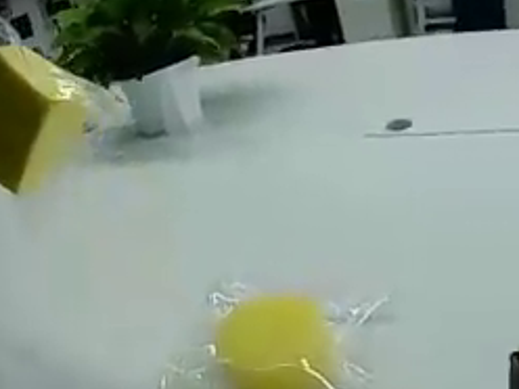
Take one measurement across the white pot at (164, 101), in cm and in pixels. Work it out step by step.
Physical size: about 13.8 cm
Edges: (133, 112), (200, 90)
Size in pixels = sqrt((200 - 133)^2 + (112 - 90)^2) = 71 px
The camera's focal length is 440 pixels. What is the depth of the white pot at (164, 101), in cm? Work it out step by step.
Distance from the camera = focal length * physical size / size in pixels = 440 * 13.8 / 71 = 85.5 cm
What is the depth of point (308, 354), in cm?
24.7
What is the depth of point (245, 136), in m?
0.719
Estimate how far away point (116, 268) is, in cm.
46.1
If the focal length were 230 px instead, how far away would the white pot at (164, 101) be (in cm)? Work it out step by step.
Distance from the camera = focal length * physical size / size in pixels = 230 * 13.8 / 71 = 44.7 cm
